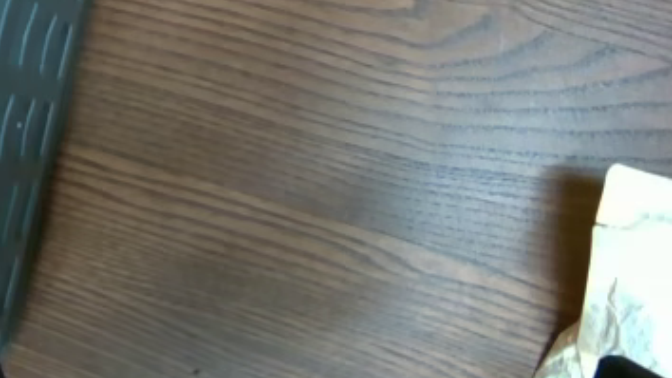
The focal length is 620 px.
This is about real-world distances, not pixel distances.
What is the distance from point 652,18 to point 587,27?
3.1cm

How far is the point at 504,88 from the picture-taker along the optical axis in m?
0.31

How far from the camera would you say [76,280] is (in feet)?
1.04

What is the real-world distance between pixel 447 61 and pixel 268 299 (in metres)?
0.15

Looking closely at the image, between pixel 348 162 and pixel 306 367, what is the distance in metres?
0.11

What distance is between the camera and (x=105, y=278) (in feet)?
1.04

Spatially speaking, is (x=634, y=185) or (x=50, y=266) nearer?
(x=634, y=185)

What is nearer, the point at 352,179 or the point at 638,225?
the point at 638,225

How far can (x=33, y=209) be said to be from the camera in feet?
0.95

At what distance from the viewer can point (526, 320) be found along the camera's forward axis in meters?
0.32

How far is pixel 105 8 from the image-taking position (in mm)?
309

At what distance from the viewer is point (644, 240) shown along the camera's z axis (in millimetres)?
272

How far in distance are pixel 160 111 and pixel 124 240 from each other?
0.230ft

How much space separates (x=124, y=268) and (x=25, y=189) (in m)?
0.07

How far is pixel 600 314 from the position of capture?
11.07 inches

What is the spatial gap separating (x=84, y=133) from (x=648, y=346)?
0.920 feet

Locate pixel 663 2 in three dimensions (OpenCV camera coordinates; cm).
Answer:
(16.1, -9.2, 31.2)

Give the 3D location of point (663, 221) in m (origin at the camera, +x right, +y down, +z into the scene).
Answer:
(0.139, 0.013, 0.274)

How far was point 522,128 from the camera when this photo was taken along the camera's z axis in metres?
0.32

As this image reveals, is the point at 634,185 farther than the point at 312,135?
No

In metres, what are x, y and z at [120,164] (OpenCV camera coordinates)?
(-0.113, -0.013, 0.313)
